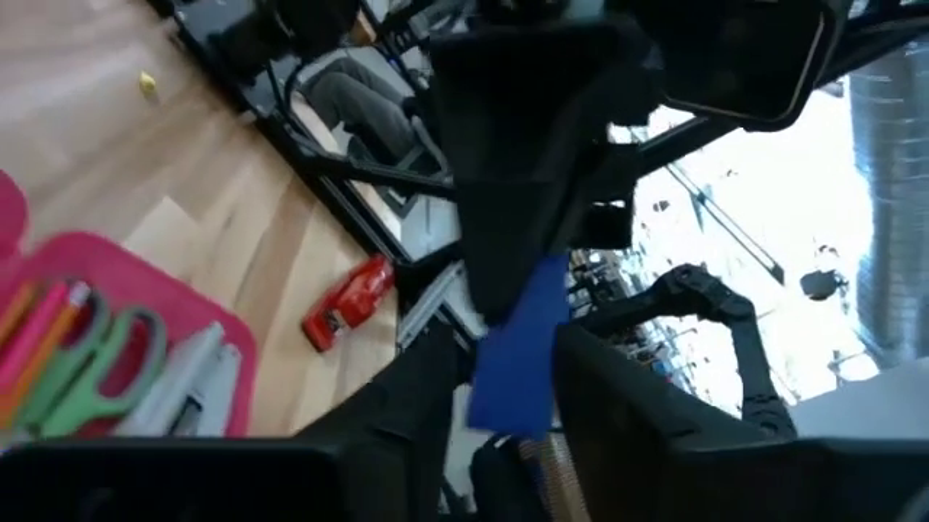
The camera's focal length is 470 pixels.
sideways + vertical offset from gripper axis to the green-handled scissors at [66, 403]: Left: 8.3 inches; down: 3.5 inches.
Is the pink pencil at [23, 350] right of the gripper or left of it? Left.
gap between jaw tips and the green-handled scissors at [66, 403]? 9.9 inches.
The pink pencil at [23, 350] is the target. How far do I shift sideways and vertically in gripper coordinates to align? Left: 9.1 inches; down: 2.5 inches.
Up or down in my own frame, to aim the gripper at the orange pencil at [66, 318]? Down.
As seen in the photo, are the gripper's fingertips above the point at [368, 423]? Yes.
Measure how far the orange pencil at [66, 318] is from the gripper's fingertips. 10.5 inches.
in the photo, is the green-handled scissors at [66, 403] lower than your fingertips Yes.
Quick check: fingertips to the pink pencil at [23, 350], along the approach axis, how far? 4.1 inches.
